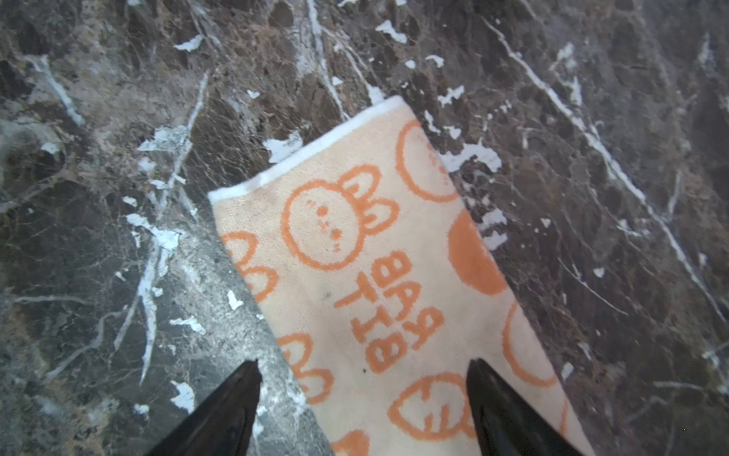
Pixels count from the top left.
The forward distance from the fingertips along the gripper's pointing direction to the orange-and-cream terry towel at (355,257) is 6.4 cm.
